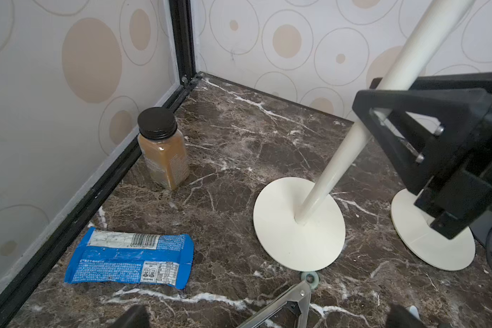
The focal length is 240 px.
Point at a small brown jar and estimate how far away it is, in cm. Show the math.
Location: (161, 139)
Edge pixels: (150, 108), (177, 186)
Size in pixels = √((177 - 150)² + (186 - 108)²) = 83 px
Actual size ≈ 10.6 cm
Distance = focal length · actual size / size in pixels = 240 · 10.6 / 83 = 30.7 cm
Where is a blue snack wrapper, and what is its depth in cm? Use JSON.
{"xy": [111, 256], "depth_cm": 27.9}
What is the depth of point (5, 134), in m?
0.26
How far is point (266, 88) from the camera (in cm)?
55.9
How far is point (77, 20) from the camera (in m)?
0.30
